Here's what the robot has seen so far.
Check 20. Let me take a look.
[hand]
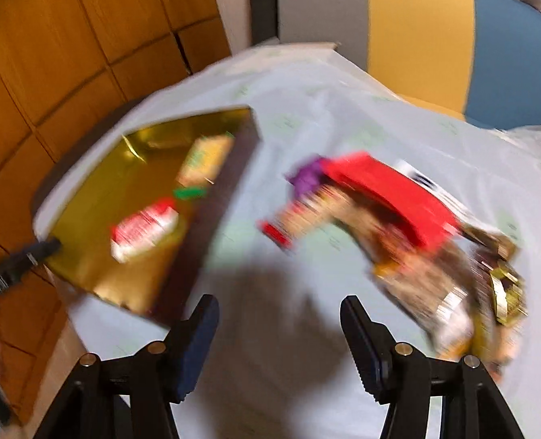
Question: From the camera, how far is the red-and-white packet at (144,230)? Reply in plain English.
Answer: It's about 25.3 cm away.

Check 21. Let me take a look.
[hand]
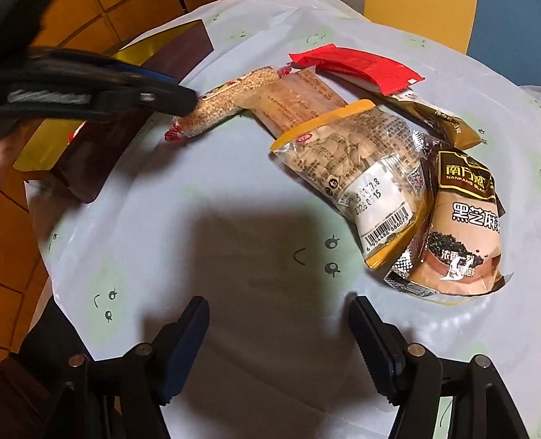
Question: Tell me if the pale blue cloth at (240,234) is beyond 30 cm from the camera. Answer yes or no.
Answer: no

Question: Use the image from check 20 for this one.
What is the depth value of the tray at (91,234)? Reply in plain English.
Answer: Depth: 30.4 cm.

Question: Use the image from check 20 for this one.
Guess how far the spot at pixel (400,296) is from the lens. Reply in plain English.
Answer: Its depth is about 15.8 cm.

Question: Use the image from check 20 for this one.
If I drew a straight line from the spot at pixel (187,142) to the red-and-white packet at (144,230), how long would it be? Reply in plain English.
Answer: My estimate is 18.1 cm.

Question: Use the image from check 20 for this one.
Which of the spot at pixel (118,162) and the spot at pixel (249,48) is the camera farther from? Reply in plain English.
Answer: That would be the spot at pixel (249,48).

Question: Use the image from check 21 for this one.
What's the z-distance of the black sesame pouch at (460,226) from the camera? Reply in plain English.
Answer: Maybe 9.7 cm.

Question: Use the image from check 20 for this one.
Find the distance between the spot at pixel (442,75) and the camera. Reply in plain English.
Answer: About 58.8 cm from the camera.

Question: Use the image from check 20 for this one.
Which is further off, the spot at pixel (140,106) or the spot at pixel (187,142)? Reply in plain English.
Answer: It's the spot at pixel (140,106).

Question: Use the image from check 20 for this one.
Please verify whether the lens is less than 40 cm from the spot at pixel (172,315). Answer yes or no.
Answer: yes

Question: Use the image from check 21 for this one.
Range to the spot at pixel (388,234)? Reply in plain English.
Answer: Depth: 11.9 cm.

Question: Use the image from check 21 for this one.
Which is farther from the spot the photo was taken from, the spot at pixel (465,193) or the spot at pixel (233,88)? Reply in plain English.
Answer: The spot at pixel (233,88) is the more distant one.

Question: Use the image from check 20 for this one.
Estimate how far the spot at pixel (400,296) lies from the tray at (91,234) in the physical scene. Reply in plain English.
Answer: About 39.7 cm apart.

